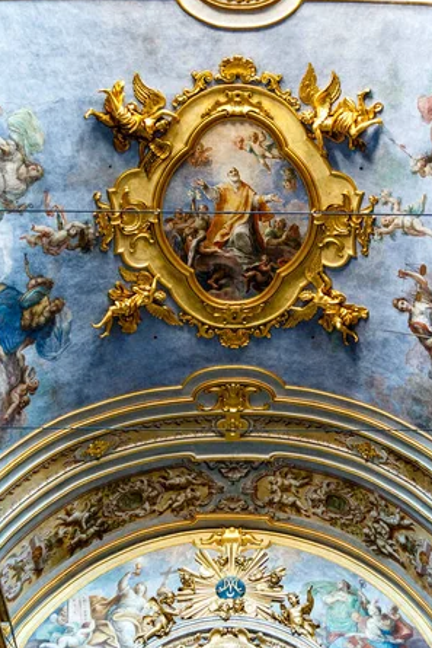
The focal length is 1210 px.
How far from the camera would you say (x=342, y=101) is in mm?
14681

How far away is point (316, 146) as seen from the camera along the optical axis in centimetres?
1499

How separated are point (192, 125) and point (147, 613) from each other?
6401 millimetres

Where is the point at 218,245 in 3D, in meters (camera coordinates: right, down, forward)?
(0.04, -1.02, 15.74)

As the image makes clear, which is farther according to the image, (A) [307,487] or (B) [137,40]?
(A) [307,487]

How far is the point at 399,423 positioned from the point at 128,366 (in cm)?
366

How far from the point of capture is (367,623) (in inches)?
632

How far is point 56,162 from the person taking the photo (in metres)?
14.8

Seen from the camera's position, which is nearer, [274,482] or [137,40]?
[137,40]

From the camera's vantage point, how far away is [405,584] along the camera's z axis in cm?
1637

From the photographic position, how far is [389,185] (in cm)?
1495

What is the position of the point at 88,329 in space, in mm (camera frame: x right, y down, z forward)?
(-1657, 75, 15696)

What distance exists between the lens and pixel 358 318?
15582 mm

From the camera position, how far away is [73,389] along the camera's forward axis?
15.9 m

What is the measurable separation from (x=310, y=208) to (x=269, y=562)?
500 centimetres

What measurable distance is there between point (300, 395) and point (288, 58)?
4598 mm

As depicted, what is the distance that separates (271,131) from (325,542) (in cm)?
589

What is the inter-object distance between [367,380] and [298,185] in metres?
2.74

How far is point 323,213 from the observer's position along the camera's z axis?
15283 mm

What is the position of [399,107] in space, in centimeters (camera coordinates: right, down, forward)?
(222, -262, 1456)
